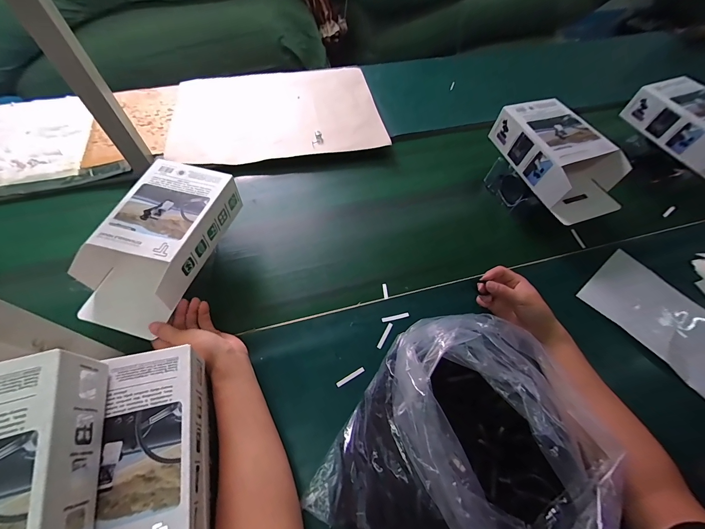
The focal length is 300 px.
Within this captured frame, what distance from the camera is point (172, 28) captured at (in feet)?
4.007

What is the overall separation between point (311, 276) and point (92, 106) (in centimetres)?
47.2

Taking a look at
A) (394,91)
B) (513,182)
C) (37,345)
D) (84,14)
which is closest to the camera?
(37,345)

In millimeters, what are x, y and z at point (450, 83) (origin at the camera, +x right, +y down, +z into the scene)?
(284, -526, 880)

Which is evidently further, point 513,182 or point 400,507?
point 513,182

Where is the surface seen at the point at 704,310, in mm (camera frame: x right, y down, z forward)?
(619, 80, 532)

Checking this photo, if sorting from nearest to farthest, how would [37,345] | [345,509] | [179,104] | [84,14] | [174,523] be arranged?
[174,523] → [37,345] → [345,509] → [179,104] → [84,14]

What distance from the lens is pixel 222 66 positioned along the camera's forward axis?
1315 millimetres

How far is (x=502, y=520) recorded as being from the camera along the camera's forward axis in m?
0.263

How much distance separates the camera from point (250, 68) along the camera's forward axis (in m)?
1.326

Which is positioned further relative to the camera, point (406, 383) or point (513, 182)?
point (513, 182)

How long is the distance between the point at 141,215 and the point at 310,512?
453 mm

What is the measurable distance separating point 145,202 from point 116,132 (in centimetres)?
23.4

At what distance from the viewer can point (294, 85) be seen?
2.743 ft

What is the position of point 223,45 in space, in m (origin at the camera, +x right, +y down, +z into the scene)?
(-0.542, -0.918, 1.268)

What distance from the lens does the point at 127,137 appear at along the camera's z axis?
1.884 feet

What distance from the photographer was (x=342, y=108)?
2.503ft

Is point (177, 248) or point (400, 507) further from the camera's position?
point (177, 248)

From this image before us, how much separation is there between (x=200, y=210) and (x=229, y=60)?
121.4 cm

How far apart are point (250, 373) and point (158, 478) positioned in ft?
0.503

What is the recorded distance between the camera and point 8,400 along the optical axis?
0.216m

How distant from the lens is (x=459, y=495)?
0.264 m

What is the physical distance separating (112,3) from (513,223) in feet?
5.293
